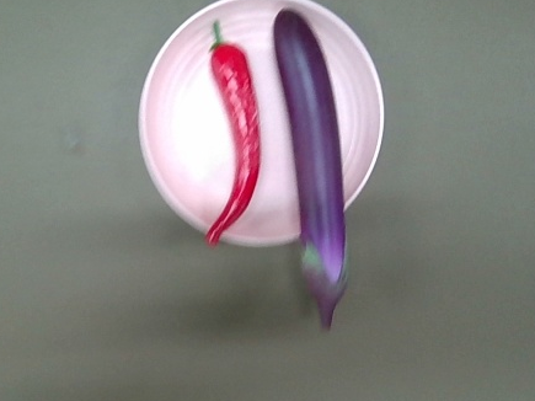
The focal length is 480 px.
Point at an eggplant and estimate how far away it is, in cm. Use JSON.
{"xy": [305, 76], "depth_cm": 36.3}
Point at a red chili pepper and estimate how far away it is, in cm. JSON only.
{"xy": [228, 58], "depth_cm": 37.3}
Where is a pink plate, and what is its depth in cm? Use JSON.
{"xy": [185, 127], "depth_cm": 40.2}
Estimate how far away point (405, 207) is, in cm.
42.3
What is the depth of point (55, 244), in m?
0.431
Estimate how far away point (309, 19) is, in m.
0.373
